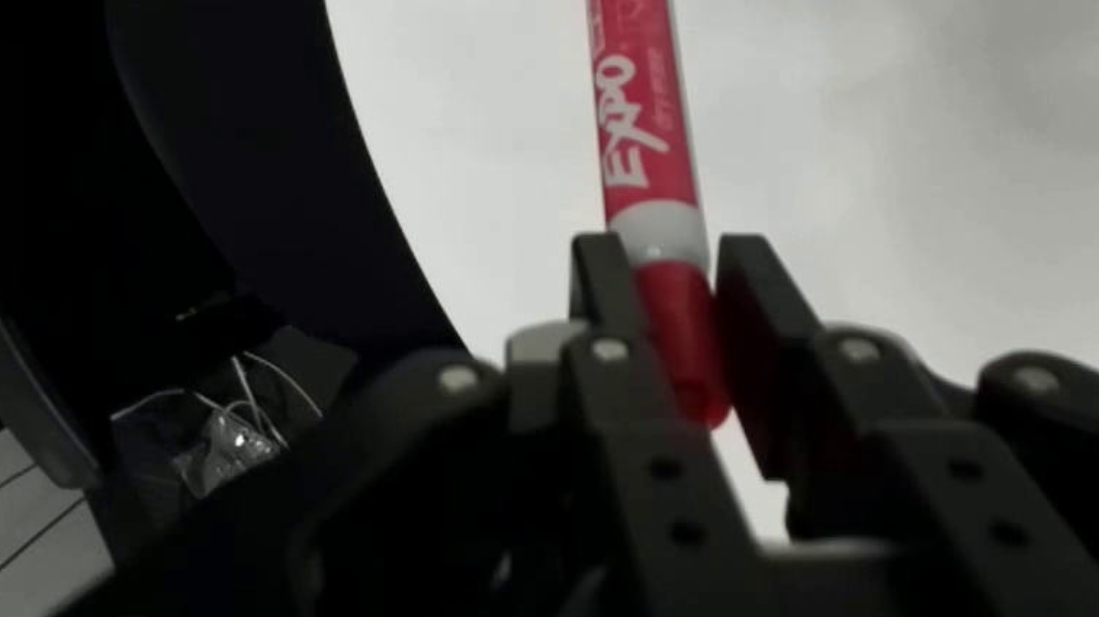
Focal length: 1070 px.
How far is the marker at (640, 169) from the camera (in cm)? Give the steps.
Physical span ≈ 1.6 cm
Edges: (600, 175), (693, 162)
Apparent span = √((693 - 600)² + (175 - 162)²) = 94 px
Distance = focal length · physical span / apparent span = 1070 · 1.6 / 94 = 18.2 cm
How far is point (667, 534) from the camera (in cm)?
8.8
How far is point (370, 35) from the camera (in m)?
0.410
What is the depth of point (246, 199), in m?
0.870
